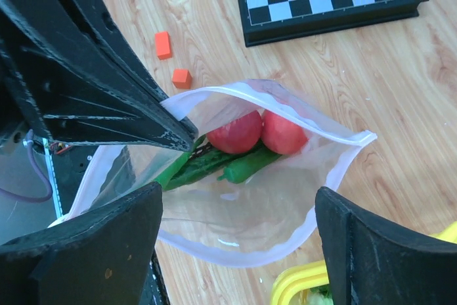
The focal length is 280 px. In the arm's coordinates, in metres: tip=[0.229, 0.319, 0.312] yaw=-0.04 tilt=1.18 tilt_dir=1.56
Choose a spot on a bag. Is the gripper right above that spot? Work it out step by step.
Bag: pixel (262, 217)
Going straight down, the gripper lands at: (257, 224)
Gap right in the picture ≈ 0.008 m
Gap up in the picture ≈ 0.011 m
Picture right, in the arm's axes = (cos(yaw), sin(yaw)) = (cos(-0.04), sin(-0.04)) = (0.999, -0.040)
Picture up, in the arm's axes = (-sin(yaw), cos(yaw)) = (0.040, 0.999)
Move = gap right · picture right + gap up · picture up = 0.008 · (0.999, -0.040) + 0.011 · (0.040, 0.999) = (0.008, 0.011) m
Goal = tip + move = (0.229, 0.319) + (0.008, 0.011) = (0.237, 0.330) m
Length of the move = √(0.008² + 0.011²) = 0.014 m
Lined up (within 0.02 m)? 0.014 < 0.02, so yes
